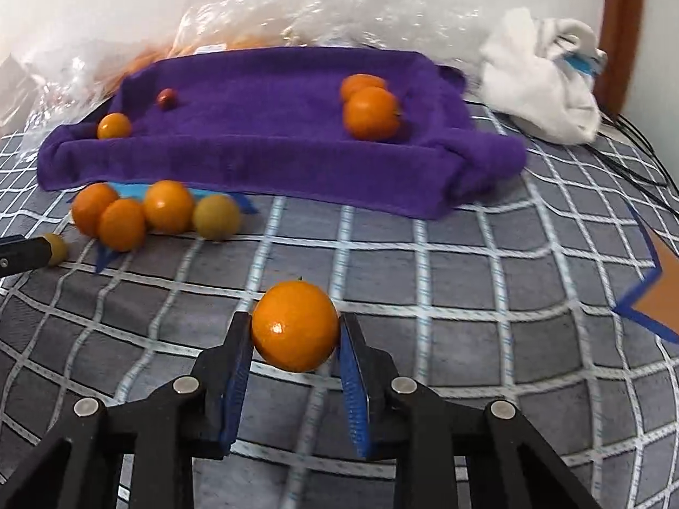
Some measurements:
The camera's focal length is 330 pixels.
If the photo is revealed on screen with an upward wipe, which of the yellowish fruit located at (x=217, y=217) or the orange located at (x=295, y=319) shows up first? Return JSON. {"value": "the orange"}
If the yellowish fruit located at (x=217, y=217) were pushed directly toward the centre of the photo, which way would it move in the image, right or left? Return JSON. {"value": "right"}
